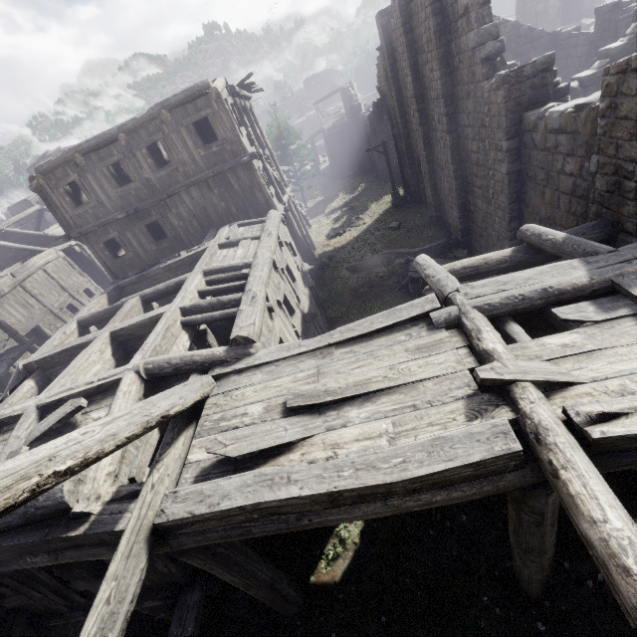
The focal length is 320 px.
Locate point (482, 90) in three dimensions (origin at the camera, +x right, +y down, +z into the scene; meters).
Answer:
(5.51, -7.69, 10.72)

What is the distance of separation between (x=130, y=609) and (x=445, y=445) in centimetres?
390

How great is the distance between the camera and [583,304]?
4.34 m

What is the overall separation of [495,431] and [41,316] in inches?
1131

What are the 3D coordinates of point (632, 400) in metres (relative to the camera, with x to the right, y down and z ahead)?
(3.06, 0.80, 3.10)

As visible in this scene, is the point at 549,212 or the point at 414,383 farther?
the point at 549,212

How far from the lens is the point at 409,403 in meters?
4.07

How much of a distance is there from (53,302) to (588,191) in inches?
1208

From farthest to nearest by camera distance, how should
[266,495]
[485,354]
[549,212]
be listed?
[549,212], [485,354], [266,495]

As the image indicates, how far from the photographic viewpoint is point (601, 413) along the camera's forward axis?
315 cm

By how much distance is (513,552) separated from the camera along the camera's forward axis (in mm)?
5266

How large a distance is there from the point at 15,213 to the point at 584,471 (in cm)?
7997

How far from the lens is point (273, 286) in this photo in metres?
9.08

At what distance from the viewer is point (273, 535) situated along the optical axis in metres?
8.66

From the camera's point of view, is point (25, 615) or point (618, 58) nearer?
point (25, 615)

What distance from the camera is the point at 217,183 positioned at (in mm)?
14484

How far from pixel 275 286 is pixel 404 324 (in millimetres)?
4943

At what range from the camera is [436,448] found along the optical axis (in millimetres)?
3391

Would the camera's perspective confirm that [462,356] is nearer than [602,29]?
Yes

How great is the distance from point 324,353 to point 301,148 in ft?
96.3

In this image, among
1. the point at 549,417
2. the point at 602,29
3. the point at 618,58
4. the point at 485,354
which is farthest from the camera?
the point at 602,29

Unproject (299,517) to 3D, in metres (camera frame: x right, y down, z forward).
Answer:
(-0.23, 2.36, 3.79)

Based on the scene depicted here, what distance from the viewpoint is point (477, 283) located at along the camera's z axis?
5172 millimetres
